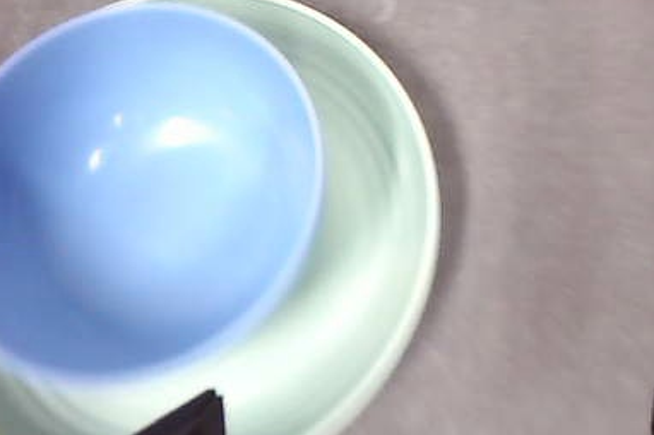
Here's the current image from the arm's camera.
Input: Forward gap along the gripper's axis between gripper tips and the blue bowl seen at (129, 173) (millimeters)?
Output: 210 mm.
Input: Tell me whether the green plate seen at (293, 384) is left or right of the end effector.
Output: Left.
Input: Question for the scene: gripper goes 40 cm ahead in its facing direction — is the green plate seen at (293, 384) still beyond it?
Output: No.
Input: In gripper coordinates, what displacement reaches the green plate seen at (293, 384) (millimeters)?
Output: Left 55 mm / down 89 mm / forward 146 mm.
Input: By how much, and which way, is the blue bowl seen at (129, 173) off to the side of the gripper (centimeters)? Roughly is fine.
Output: Left 13 cm.
